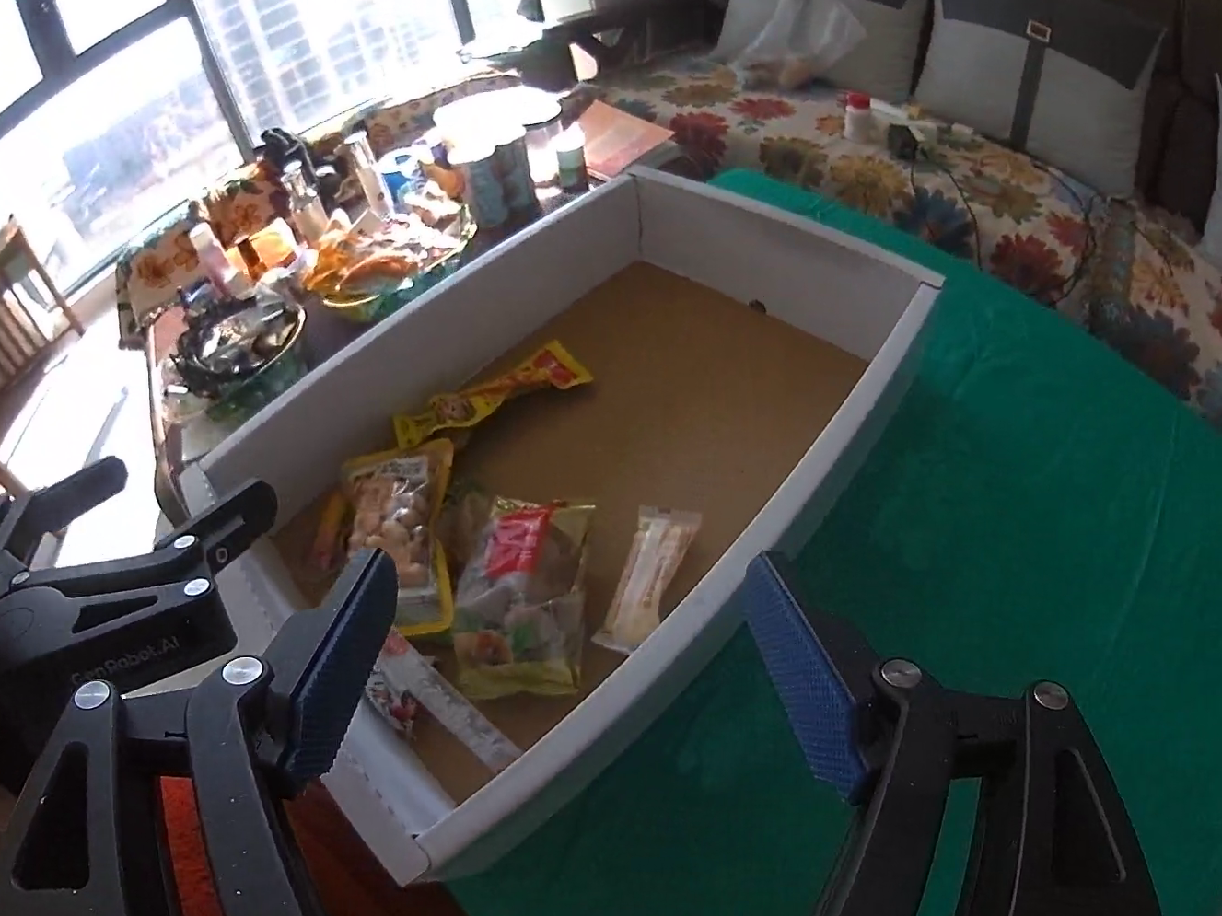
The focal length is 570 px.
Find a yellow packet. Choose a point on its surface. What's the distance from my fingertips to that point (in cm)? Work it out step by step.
Where the fingertips would meet: at (568, 562), depth ≈ 12.9 cm
Yellow packet: at (549, 367), depth ≈ 47.8 cm
Ahead = object depth - fingertip depth = 47.8 - 12.9 = 34.9 cm
Right of the fingertips ≈ -1.3 cm
Down from the fingertips ≈ -6.9 cm
Total distance = sqrt(ahead^2 + right^2 + down^2) = sqrt(34.9^2 + (-1.3)^2 + (-6.9)^2) = 35.6 cm
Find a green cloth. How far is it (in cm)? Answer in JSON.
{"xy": [1040, 517], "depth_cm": 30.6}
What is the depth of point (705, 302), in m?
0.514
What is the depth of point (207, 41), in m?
1.974
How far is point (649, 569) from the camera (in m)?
0.333
